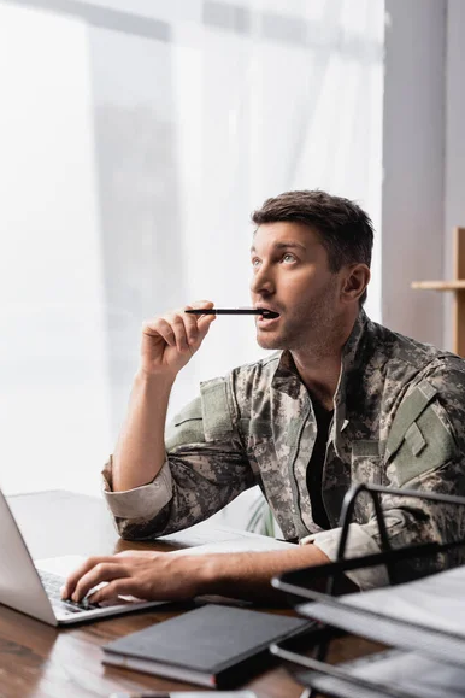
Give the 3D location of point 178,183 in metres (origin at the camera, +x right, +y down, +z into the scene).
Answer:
(-0.18, -0.55, 3.02)

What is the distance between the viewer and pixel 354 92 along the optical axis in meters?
3.44

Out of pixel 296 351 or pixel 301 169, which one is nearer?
pixel 296 351

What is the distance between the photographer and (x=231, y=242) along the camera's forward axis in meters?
3.12

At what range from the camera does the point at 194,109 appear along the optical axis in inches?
119

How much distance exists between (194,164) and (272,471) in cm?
160

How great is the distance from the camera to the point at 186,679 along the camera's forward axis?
0.83 m

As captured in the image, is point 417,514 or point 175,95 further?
point 175,95

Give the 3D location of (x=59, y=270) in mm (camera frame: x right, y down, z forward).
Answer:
(-530, -240, 2784)

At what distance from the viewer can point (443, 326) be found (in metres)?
3.82

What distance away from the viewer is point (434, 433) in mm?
1346

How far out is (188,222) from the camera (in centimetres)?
305

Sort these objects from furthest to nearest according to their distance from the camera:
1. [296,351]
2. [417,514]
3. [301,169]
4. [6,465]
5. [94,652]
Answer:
[301,169] > [6,465] > [296,351] > [417,514] > [94,652]

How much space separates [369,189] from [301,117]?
17.1 inches

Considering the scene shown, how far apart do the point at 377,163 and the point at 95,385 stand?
1457 millimetres

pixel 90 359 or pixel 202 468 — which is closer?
pixel 202 468

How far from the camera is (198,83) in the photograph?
3.03 m

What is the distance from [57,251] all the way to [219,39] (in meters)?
0.94

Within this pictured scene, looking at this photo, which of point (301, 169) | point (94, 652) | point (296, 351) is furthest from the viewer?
point (301, 169)

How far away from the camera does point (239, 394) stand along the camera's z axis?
68.0 inches

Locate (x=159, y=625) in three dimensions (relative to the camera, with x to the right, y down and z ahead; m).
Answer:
(-0.08, 0.29, 0.96)

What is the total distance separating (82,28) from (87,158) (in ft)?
1.28

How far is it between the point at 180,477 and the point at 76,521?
8.3 inches
